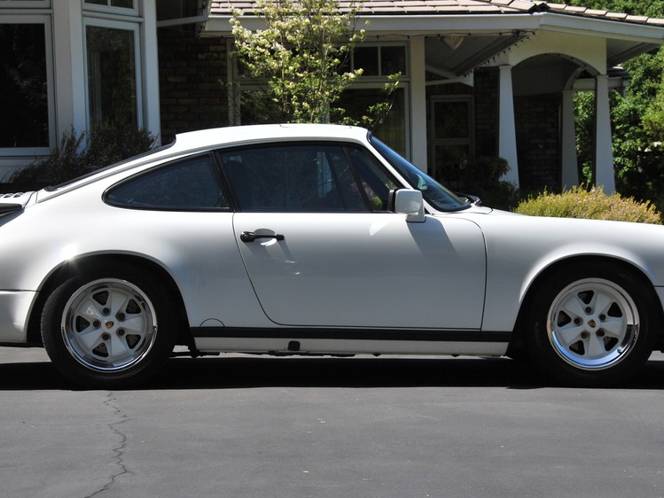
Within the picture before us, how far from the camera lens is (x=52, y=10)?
10.6 metres

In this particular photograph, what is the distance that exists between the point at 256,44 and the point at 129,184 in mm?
6625

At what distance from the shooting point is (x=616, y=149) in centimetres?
2420

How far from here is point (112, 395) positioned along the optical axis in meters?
6.25

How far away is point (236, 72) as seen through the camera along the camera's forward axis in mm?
15426

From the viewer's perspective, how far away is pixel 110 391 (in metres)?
6.39

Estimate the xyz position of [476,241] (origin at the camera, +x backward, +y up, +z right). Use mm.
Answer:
(-6374, 44, 837)

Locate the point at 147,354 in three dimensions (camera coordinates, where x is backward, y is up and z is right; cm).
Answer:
(-634, -61, -107)

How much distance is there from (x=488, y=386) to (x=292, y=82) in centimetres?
677

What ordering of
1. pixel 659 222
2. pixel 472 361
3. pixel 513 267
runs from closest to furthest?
1. pixel 513 267
2. pixel 472 361
3. pixel 659 222

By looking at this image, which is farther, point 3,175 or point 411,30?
point 411,30

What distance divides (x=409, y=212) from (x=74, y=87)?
5500 millimetres

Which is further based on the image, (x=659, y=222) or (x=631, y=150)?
(x=631, y=150)

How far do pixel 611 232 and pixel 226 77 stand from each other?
9.30 meters

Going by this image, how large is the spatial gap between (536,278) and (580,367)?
0.58 metres

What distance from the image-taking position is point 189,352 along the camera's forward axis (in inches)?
271

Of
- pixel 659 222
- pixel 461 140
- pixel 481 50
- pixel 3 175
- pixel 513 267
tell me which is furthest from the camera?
pixel 461 140

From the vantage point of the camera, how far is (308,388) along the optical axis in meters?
6.50

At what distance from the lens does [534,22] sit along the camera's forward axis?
47.4ft

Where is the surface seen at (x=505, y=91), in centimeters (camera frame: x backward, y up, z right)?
(-1619, 231, 255)

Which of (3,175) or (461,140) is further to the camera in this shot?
(461,140)

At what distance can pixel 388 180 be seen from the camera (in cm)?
656

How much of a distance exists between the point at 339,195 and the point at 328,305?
2.21 feet
